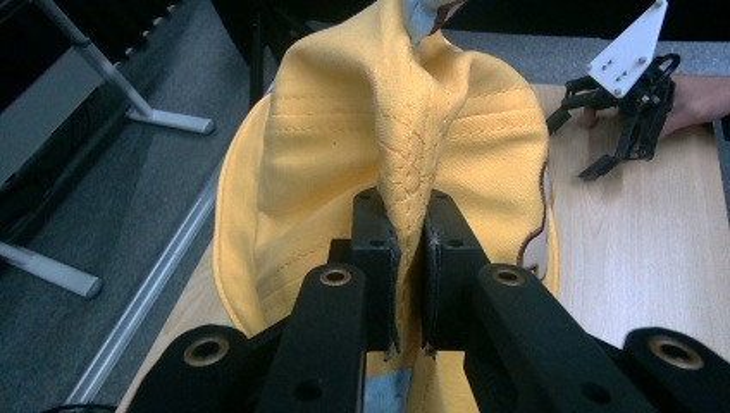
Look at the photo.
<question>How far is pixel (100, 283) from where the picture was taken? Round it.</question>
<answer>Its depth is about 127 centimeters.</answer>
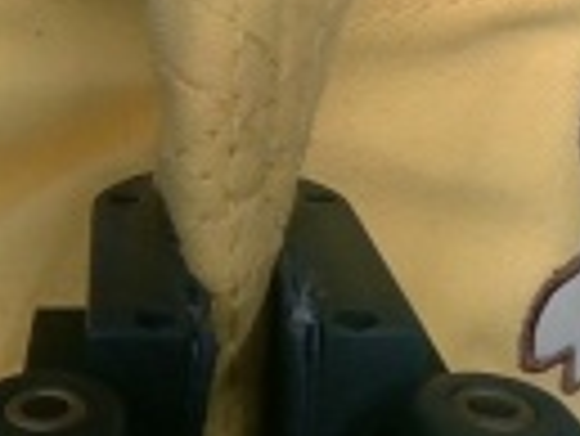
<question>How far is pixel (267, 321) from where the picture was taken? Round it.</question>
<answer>Its depth is about 9 centimeters.</answer>
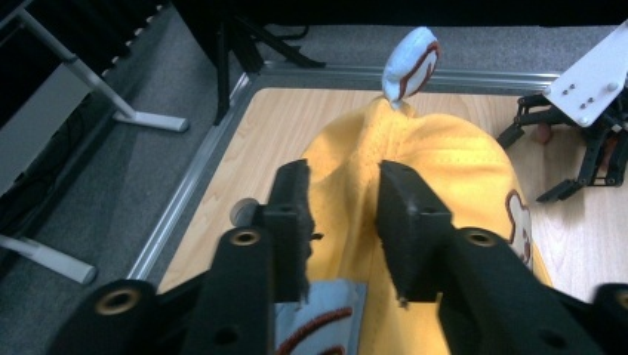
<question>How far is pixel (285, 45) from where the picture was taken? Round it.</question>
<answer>Its depth is about 147 centimeters.</answer>
